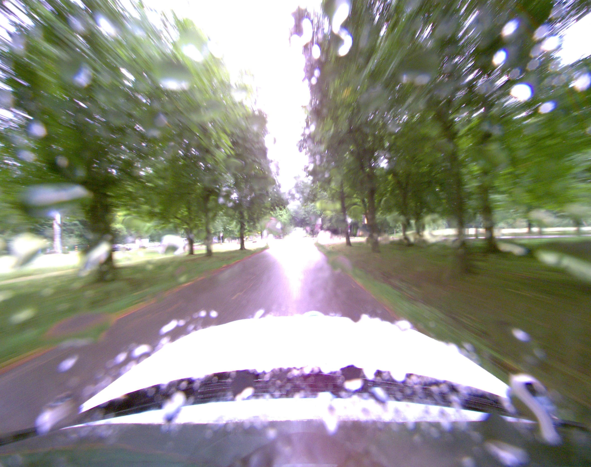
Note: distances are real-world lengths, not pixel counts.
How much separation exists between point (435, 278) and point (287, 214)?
226 feet

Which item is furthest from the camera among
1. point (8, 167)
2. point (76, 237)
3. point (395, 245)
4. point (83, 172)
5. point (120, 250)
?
point (76, 237)

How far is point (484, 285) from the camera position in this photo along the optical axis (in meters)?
6.13

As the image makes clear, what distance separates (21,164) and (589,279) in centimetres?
2146

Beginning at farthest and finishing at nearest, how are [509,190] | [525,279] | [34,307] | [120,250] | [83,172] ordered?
[120,250]
[509,190]
[83,172]
[525,279]
[34,307]

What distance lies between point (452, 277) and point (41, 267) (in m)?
24.7

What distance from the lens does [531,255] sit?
1024 centimetres

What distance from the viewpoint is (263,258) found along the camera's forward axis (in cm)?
1424

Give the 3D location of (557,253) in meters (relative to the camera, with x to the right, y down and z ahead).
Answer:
(11.17, 0.92, 9.59)

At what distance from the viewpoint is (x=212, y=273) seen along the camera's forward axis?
9722 millimetres

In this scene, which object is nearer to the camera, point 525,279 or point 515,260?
point 525,279

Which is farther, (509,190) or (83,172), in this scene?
(509,190)

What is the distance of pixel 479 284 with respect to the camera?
6.18 meters

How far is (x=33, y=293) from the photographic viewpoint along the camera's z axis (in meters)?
7.47

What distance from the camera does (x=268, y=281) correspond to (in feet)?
22.8

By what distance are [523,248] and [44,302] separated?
62.0 ft

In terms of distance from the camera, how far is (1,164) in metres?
9.51

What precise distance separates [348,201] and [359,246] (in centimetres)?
1271

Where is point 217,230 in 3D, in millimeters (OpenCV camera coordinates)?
(-21164, -338, 57279)

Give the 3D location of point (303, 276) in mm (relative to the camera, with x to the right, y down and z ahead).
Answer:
(122, 1546, 7733)

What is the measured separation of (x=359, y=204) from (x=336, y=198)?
963cm

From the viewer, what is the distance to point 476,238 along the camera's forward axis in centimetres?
1498

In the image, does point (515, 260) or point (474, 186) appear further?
point (474, 186)
